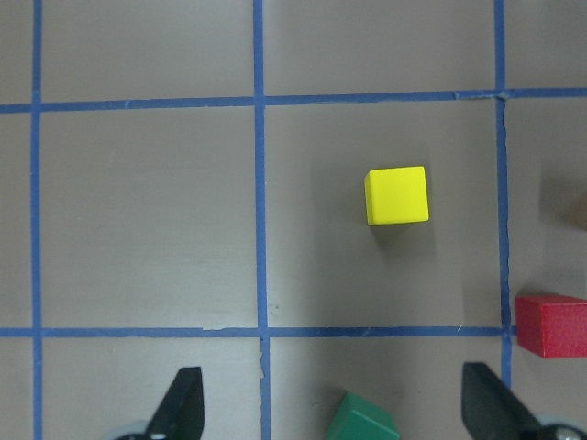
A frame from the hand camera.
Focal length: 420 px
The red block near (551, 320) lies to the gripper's right.
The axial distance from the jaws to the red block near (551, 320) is 20.8 cm.
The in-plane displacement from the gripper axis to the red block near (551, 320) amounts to 21.3 cm to the right and 5.2 cm down.
